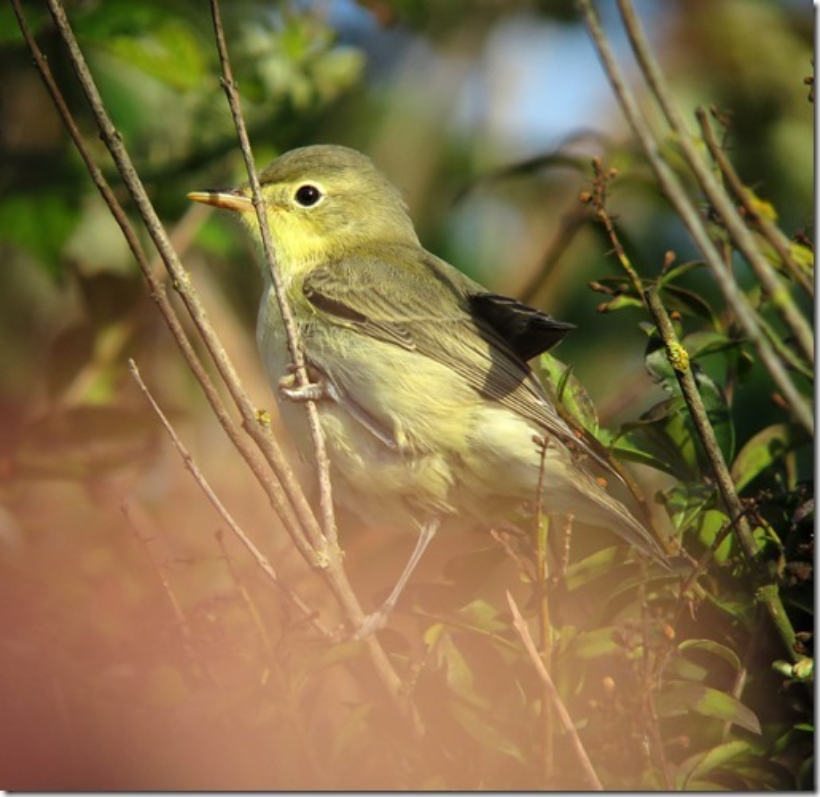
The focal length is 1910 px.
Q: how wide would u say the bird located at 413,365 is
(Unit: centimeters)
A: 5.5 cm wide.
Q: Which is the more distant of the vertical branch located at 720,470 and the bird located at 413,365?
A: the bird
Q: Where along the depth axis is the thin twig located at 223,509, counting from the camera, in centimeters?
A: Around 34.3 cm.
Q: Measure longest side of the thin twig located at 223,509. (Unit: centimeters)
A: Approximately 6.1 cm.
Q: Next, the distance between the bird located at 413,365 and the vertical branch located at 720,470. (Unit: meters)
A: 0.097 m
